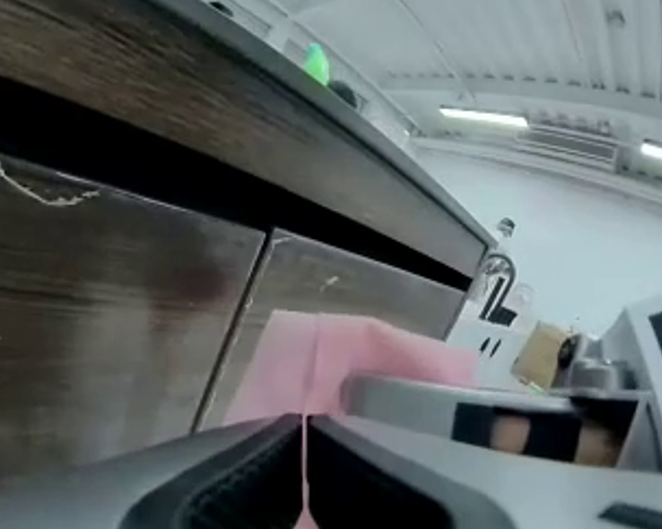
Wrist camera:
Looking through the camera, the spot at x=201, y=244 is about 6.9 in away.
From where the picture was taken, the cloth @ x=342, y=364 is about 6.5 in away.
From the viewpoint of this photo, the spot at x=356, y=66 is 166.4 in away.
The spot at x=5, y=297 is at a depth of 4.3 in.
The range from the camera to the spot at x=244, y=88 is 6.0 in.
Depth-wise, of the spot at x=184, y=51 and the spot at x=360, y=207, the nearer is the spot at x=184, y=51.
Measured in 3D, the distance from the cloth @ x=342, y=364 to the spot at x=201, y=244 is 4.0 in.
A straight line from the spot at x=493, y=35 to the spot at x=360, y=207 would be 142.0 in long.
